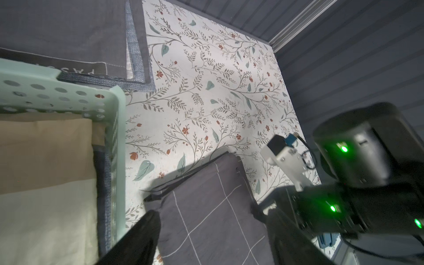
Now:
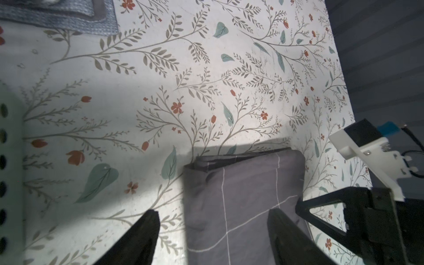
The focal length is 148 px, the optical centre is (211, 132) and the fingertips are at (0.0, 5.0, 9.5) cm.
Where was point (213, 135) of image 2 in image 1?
[206, 148]
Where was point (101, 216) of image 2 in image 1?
[145, 189]
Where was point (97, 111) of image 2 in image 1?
[144, 131]
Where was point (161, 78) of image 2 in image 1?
[176, 113]
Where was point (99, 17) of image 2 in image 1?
[147, 83]
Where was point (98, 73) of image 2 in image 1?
[145, 111]
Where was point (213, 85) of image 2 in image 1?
[206, 117]
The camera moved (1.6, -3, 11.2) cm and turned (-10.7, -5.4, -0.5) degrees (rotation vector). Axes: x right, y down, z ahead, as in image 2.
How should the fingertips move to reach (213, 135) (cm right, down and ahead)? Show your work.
Same point in image 1: (206, 148)
Lens distortion: small, but non-square pixels can throw off triangulation
Estimated depth ≈ 18.3 cm
Right of the camera = (x − centre x) × depth ÷ focal length = (213 − 211) × 18.3 ÷ 148 = 0.2 cm
Down from the camera = (y − centre y) × depth ÷ focal length = (135 − 132) × 18.3 ÷ 148 = 0.4 cm
Offset = (right, down, depth) − fingertips = (0.2, 0.4, 18.3) − (0.0, 5.0, 9.5) = (0.2, -4.6, 8.8) cm
Would closing now pinch that exact spot? no
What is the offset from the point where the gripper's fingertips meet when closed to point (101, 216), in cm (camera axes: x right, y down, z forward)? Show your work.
Same point in image 1: (145, 189)
Lens distortion: small
Without the rotation = (145, 189) rotated by (10.7, 5.4, 0.5) degrees = (164, 157)
Disparity in x = 164 − 101 = 63 px
Pixels from centre = 164 − 211 = -47 px
Depth = (focal length × move right − pixels from centre × move ahead) ÷ disparity = (148 × 1.6 − (-47) × 11.2) ÷ 63 = (236.8 − (-526.4)) ÷ 63 = 763.2 ÷ 63 = 12.1 cm
Right of the camera ≈ -9.0 cm
Down from the camera ≈ 6.4 cm
Offset = (right, down, depth) − fingertips = (-9.0, 6.4, 12.1) − (0.0, 5.0, 9.5) = (-9.0, 1.4, 2.6) cm
Would closing now pinch that exact spot? no
